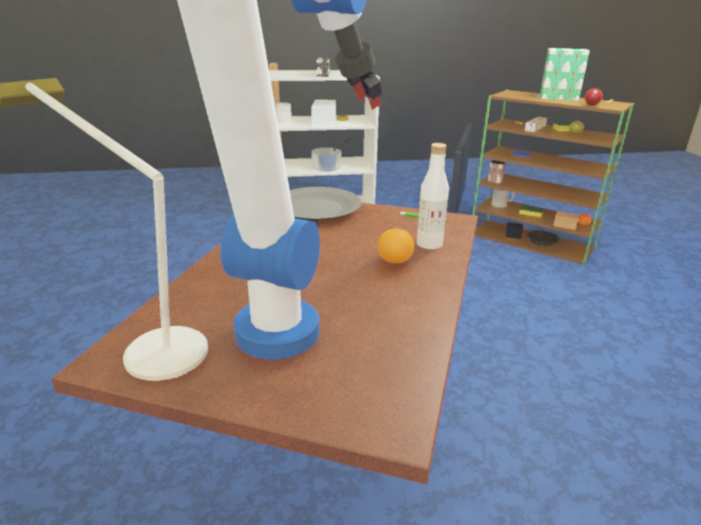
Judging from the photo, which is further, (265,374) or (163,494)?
(163,494)

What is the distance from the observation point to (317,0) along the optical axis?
2.908 feet

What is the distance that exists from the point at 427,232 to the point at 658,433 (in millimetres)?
1002

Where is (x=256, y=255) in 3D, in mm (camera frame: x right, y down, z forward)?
(-134, -10, 723)

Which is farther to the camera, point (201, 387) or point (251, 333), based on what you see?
point (251, 333)

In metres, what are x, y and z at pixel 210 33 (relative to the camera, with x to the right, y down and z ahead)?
(-0.147, -0.240, 0.531)

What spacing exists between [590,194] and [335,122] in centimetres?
139.2

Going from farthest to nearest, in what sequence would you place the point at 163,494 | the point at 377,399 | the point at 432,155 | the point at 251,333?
the point at 163,494
the point at 432,155
the point at 251,333
the point at 377,399

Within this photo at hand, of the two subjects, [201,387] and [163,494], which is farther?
[163,494]

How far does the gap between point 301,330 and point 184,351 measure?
0.599 ft

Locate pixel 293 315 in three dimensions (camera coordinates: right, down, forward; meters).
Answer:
(-0.090, 0.084, 0.798)

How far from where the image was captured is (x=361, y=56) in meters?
1.006

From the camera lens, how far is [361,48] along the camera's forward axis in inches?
39.65

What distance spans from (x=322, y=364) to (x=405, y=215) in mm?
643

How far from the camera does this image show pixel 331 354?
800 millimetres

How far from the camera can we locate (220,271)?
1043 mm

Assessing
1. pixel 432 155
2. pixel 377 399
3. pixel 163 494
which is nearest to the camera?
pixel 377 399

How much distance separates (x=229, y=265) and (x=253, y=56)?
12.15 inches

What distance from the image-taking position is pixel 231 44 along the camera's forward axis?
0.540m

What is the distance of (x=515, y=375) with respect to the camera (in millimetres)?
1714

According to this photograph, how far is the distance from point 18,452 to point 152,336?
938 millimetres

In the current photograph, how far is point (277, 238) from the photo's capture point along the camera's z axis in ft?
2.344

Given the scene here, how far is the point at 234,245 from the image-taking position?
732 millimetres
